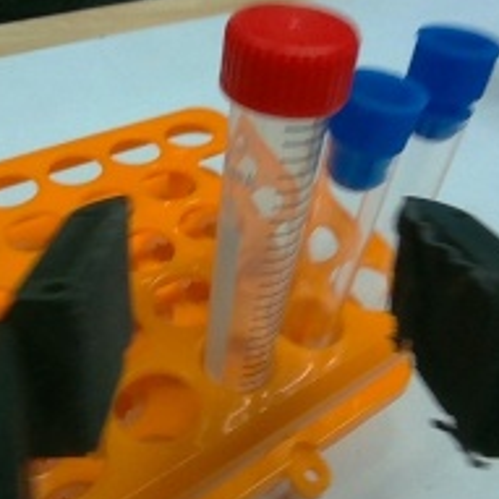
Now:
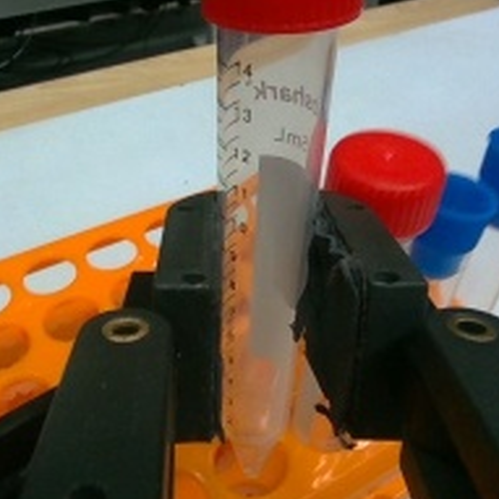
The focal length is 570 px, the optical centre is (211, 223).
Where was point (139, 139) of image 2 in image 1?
[53, 89]
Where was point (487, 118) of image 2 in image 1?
hidden
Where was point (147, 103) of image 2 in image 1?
[63, 53]
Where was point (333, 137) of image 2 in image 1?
hidden
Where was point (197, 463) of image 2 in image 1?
hidden
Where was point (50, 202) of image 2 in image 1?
out of view
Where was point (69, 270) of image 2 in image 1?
out of view
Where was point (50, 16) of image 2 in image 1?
out of view
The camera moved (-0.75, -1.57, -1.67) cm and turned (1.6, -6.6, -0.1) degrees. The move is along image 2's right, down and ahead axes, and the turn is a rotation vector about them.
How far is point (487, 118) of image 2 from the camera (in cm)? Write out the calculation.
In image 1: hidden, so can't triangulate
Depth by eye ≈ 36.5 cm
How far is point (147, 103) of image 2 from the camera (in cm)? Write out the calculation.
In image 1: (63, 53)
Lens distortion: small
Corrected for the turn = (63, 53) rotated by (-1.6, 6.6, 0.1) degrees = (132, 74)
Disparity in y = 74 − 103 = -29 px
Pixels from centre = 74 − 223 = -149 px
Depth = (focal length × move down − pixels from centre × move ahead) / disparity = (570 × (-1.57) − (-149) × (-1.67)) / (-29) = (-894.9 − 248.83) / (-29) = -1143.73 / (-29) = 39.4 cm
